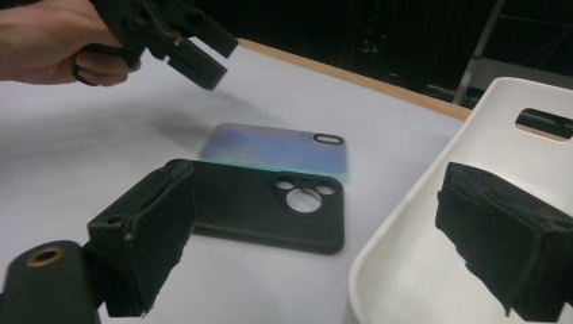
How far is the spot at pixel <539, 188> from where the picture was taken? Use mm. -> Approximately 268 mm.
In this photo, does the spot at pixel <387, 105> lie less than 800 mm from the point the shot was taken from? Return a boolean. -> True
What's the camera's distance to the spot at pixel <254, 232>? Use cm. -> 21.2 cm from the camera.
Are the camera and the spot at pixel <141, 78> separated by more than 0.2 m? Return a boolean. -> True
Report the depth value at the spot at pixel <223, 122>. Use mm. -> Estimated at 358 mm.
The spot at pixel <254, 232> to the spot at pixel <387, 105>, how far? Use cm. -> Straight line: 29.1 cm.
